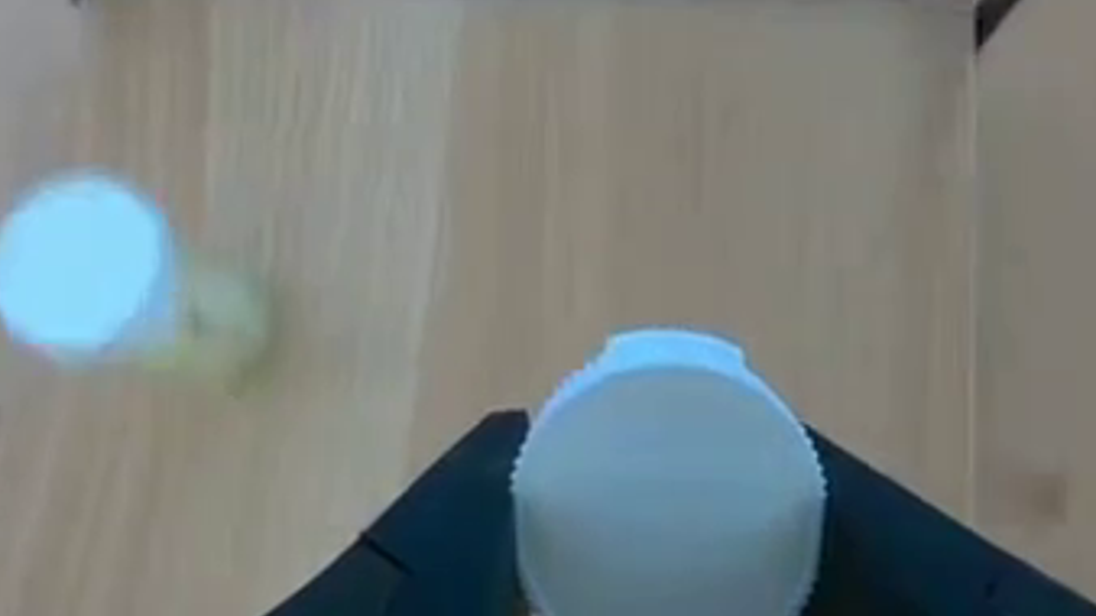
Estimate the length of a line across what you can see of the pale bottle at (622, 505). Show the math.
Real size ~ 2.5 cm
Edge pixels: (513, 505), (825, 505)
Apparent size = 825 - 513 = 312 px
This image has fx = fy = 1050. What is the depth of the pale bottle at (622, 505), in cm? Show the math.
Distance from the camera = focal length * real size / apparent size = 1050 * 2.5 / 312 = 8.4 cm
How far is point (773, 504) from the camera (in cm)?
8.9
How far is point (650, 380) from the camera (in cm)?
8.9
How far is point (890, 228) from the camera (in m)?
0.218
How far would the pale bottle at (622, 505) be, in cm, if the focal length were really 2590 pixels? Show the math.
Distance from the camera = focal length * real size / apparent size = 2590 * 2.5 / 312 = 20.8 cm
